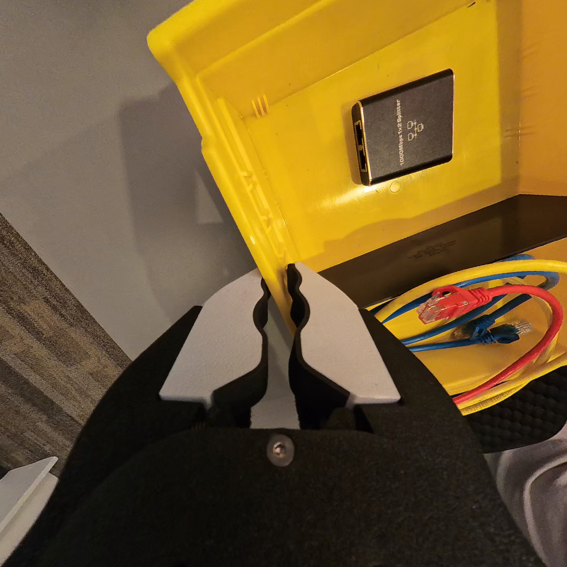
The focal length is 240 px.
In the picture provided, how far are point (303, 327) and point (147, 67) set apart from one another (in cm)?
20.0

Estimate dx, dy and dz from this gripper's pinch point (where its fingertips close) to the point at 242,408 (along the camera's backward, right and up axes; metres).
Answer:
(0.071, -0.011, -0.047)

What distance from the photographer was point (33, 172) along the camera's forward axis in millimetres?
183

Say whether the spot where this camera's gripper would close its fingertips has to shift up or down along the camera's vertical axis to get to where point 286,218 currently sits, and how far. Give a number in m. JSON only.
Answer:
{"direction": "up", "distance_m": 0.045}

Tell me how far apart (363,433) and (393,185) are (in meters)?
0.189

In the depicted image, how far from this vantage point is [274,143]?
0.175m

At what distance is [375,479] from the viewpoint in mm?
45

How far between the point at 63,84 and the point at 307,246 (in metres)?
0.204

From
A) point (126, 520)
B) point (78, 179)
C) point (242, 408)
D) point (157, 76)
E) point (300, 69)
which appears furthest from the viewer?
point (78, 179)

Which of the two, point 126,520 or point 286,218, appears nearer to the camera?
point 126,520

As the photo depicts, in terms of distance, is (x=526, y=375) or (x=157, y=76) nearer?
(x=157, y=76)

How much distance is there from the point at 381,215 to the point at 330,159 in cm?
6.2

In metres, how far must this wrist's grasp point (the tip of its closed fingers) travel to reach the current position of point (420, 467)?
0.110

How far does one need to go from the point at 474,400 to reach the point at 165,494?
0.873 ft

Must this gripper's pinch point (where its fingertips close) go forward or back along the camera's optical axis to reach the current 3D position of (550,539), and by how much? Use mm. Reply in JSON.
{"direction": "forward", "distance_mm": 188}

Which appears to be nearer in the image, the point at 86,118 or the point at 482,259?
the point at 482,259

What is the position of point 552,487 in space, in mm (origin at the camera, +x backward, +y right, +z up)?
(-346, 390, -296)

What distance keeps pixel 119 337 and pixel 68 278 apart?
0.073 meters

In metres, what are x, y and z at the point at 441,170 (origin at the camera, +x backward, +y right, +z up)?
(-0.185, 0.123, 0.088)

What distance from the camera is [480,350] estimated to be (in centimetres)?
23.6

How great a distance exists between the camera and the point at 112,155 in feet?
0.589

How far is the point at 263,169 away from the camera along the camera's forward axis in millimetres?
181

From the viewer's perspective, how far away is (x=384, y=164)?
6.47 inches

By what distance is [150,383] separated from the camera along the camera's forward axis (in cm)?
6.5

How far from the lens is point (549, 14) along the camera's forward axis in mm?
136

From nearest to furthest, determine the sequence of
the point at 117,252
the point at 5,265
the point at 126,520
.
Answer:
the point at 126,520
the point at 117,252
the point at 5,265

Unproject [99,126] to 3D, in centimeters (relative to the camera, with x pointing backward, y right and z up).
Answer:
(-17.1, -13.2, 11.3)
